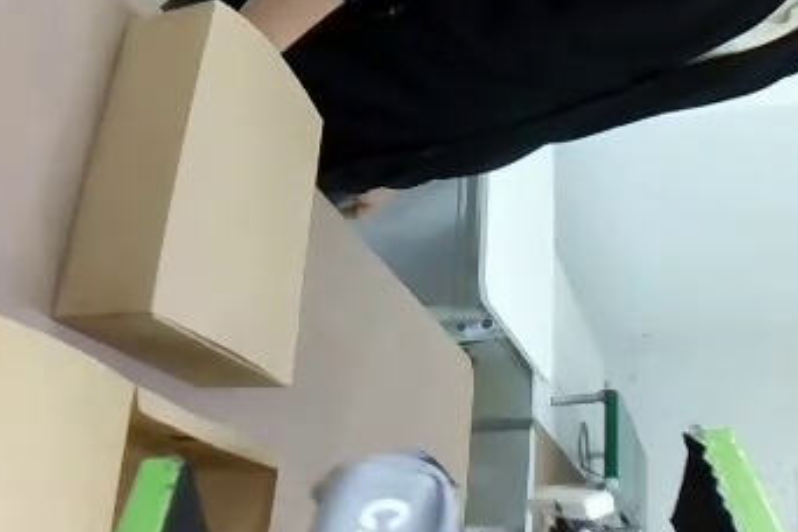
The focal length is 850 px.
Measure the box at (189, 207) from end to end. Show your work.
Physical span ≈ 27.0 cm
Edges: (170, 371), (213, 3)
Apparent span = √((213 − 170)² + (371 − 3)²) = 371 px
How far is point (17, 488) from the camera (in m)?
0.383
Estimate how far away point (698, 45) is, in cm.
77.5
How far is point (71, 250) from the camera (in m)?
0.543
